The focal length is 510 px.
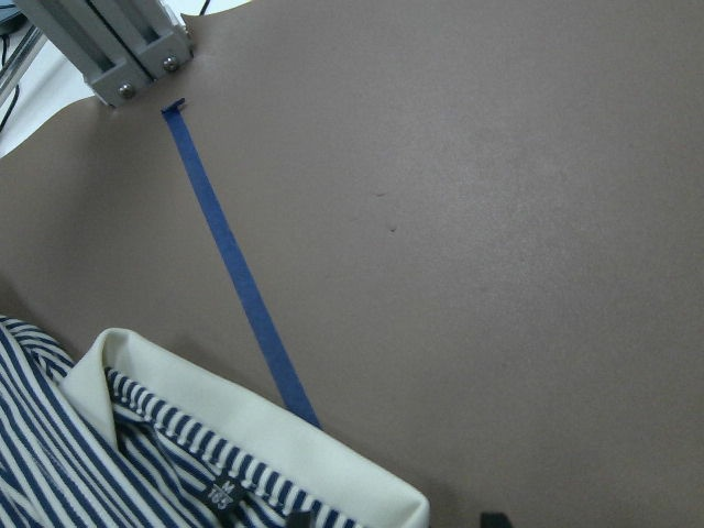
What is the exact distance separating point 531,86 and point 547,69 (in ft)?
0.040

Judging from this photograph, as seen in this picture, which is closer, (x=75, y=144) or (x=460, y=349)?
(x=460, y=349)

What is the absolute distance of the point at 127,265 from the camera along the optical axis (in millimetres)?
275

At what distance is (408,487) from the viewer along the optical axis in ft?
0.572

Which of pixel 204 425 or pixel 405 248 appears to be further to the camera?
pixel 405 248

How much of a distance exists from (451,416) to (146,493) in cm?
11.9

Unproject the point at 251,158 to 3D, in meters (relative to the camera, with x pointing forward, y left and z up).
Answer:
(0.283, 0.057, 0.058)

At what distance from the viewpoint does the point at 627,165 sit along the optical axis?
21.8 cm

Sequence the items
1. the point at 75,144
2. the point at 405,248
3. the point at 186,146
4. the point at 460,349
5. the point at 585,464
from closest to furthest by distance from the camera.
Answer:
1. the point at 585,464
2. the point at 460,349
3. the point at 405,248
4. the point at 186,146
5. the point at 75,144

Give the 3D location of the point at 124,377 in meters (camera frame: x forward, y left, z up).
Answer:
(0.223, 0.100, -0.051)

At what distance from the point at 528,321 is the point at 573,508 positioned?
6.7 cm

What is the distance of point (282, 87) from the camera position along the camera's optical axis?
0.991 feet

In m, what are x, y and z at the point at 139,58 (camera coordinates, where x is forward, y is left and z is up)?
(0.313, 0.132, 0.126)

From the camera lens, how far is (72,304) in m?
0.274

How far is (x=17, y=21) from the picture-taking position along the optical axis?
23.85 inches

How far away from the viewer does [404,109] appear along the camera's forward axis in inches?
10.54

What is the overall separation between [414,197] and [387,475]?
12.4 centimetres

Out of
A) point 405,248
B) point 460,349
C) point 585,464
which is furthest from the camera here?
point 405,248

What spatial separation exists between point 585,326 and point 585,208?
0.052m

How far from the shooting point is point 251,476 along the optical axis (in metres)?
0.191

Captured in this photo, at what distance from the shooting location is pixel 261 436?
0.196 m

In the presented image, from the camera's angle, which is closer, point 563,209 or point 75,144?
point 563,209

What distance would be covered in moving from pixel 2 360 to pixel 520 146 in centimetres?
26.6
